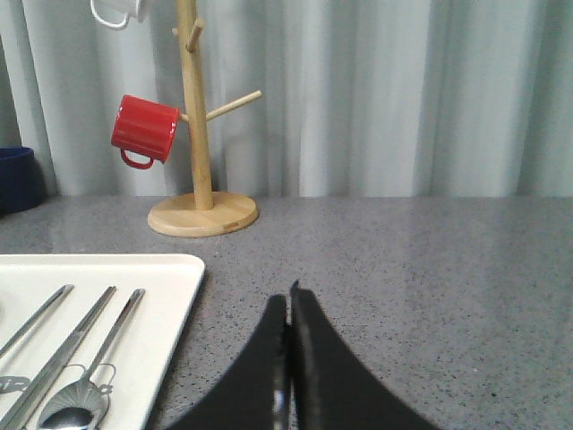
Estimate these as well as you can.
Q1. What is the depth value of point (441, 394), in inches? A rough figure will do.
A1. Depth: 12 inches.

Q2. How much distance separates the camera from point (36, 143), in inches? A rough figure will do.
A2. About 27 inches.

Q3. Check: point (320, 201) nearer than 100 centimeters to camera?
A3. yes

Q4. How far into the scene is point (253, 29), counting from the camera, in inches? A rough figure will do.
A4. The depth is 24 inches.

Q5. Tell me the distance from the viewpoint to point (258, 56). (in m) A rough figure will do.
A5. Depth: 0.63 meters.

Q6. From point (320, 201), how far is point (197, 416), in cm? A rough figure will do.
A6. Roughly 61 centimeters.

